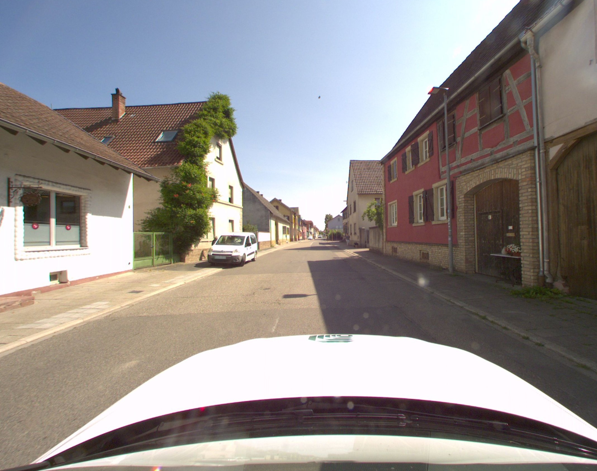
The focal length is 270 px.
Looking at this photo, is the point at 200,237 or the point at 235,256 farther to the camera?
the point at 200,237

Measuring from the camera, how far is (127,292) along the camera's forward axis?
26.5ft

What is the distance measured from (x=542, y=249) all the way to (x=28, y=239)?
13.0 meters

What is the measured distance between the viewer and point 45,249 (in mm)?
8458

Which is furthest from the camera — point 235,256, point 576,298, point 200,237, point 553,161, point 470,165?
point 200,237

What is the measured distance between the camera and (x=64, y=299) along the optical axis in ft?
24.5

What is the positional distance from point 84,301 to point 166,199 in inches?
350

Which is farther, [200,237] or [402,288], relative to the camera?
[200,237]

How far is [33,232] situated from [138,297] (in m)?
3.51

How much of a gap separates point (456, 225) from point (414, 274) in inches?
90.5

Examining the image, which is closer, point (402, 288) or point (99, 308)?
point (99, 308)

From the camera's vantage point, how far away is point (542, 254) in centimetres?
575

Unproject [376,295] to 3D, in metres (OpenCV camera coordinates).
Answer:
(1.98, 1.47, 6.59)

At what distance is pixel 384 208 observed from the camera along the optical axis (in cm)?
1766

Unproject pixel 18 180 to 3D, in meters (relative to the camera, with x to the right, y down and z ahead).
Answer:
(-7.01, -1.39, 7.68)

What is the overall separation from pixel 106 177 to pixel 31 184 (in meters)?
2.92

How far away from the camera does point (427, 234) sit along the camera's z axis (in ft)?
37.8

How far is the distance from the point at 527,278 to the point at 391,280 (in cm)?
362

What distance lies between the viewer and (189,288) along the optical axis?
29.0ft

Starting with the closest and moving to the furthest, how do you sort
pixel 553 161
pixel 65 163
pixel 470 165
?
pixel 553 161
pixel 470 165
pixel 65 163

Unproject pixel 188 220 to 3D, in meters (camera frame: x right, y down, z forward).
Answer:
(-5.53, -0.75, 14.64)

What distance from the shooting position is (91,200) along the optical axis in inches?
397

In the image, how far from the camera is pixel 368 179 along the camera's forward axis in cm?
3081
